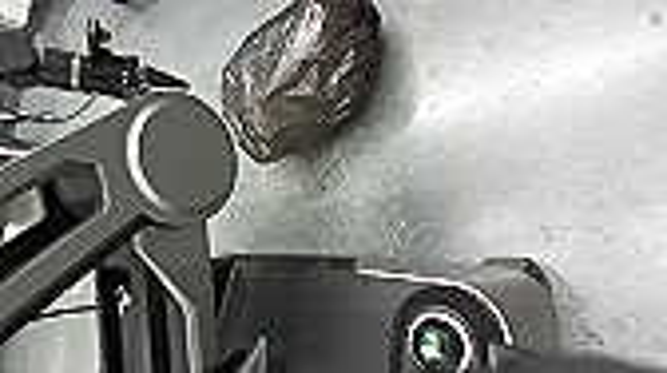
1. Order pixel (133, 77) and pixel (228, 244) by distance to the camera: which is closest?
Pixel (133, 77)
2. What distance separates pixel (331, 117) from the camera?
Roughly 67.9 centimeters
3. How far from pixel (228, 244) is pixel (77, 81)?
Roughly 50.9 centimeters
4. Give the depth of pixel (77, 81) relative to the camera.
Roughly 57.0 centimeters
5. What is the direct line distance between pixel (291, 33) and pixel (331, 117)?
Roughly 16.1 centimeters
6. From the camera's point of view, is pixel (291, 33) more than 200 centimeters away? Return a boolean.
False
